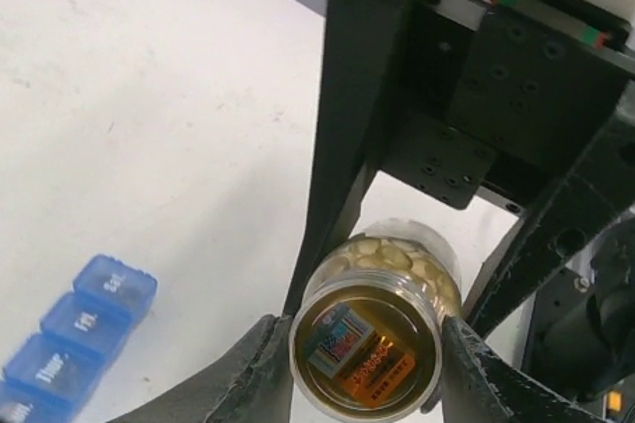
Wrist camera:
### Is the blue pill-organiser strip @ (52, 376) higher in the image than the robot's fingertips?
No.

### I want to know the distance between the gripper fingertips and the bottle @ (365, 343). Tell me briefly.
Distance from the fingertips to the bottle @ (365, 343): 0.011 metres.

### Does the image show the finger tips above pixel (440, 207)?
No.

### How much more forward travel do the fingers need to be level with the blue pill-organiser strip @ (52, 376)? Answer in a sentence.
The blue pill-organiser strip @ (52, 376) lies ahead of the gripper tips, along the gripper axis, by 0.045 metres.

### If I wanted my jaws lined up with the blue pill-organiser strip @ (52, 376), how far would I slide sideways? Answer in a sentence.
Taken left-right from the claw, the blue pill-organiser strip @ (52, 376) is located 0.158 metres left.

